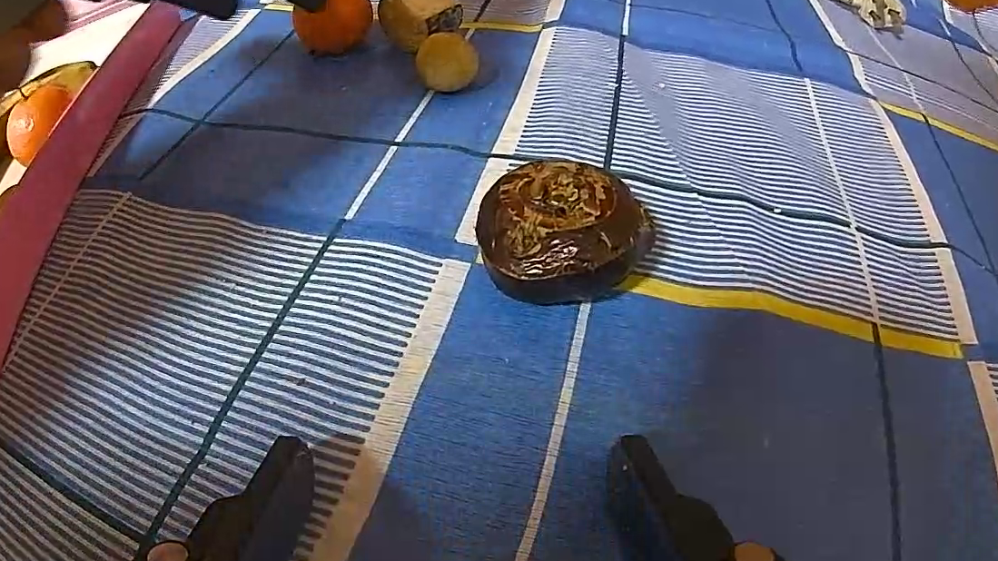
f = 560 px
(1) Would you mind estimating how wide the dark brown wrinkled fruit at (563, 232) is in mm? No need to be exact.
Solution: 47 mm
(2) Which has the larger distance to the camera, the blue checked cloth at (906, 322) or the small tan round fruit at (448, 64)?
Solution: the small tan round fruit
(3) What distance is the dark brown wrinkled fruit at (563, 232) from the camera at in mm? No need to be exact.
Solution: 135 mm
